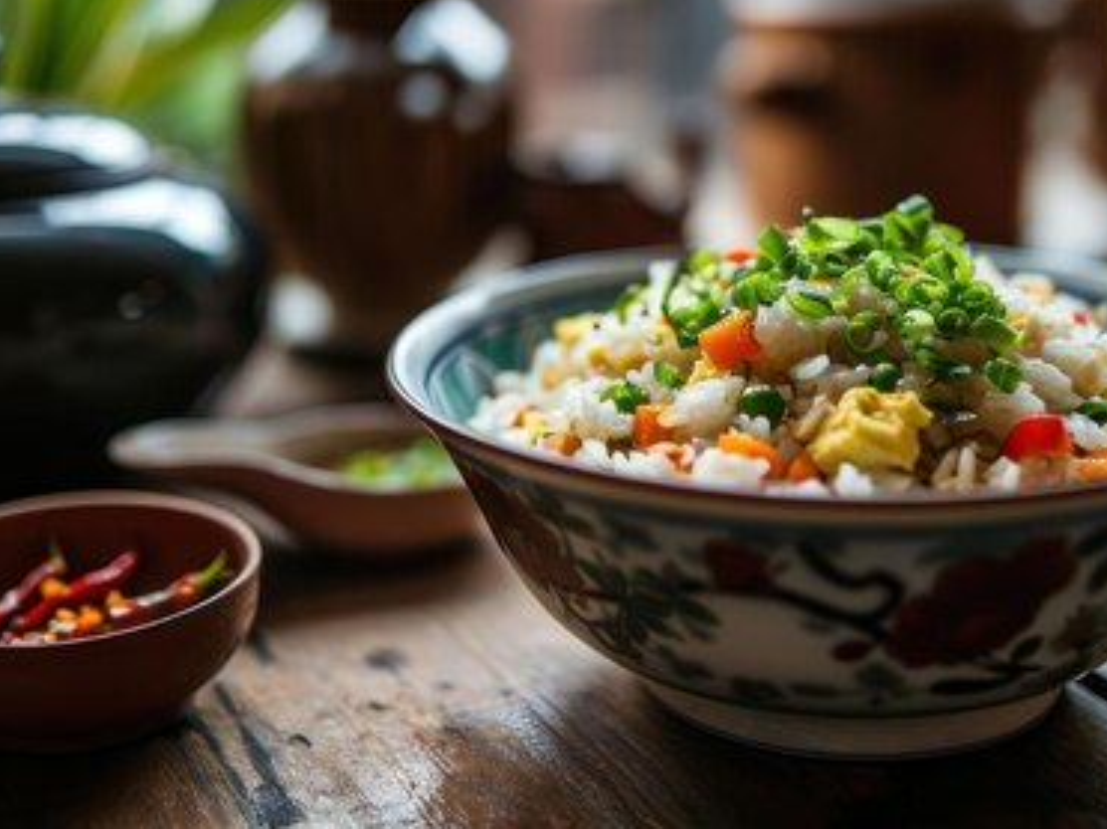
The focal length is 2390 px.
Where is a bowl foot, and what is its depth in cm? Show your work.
Location: (860, 726)
Endpoints: (648, 690), (1042, 717)
Span in pixels = √((1042 - 648)² + (717 - 690)²) = 395 px
Physical span ≈ 7.8 cm
Distance from the camera = focal length · physical span / span in pixels = 2390 · 7.8 / 395 = 47.2 cm
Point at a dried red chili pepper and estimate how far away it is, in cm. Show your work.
Location: (76, 591)
Endpoints: (7, 630), (135, 559)
Span in pixels = √((135 - 7)² + (630 - 559)²) = 146 px
Physical span ≈ 3.2 cm
Distance from the camera = focal length · physical span / span in pixels = 2390 · 3.2 / 146 = 52.4 cm
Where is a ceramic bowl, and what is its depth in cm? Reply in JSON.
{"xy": [872, 562], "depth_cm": 43.0}
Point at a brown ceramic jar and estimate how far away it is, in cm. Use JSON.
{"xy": [380, 129], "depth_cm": 75.0}
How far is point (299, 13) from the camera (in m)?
0.79
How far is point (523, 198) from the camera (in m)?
0.77
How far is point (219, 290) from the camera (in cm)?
62.4
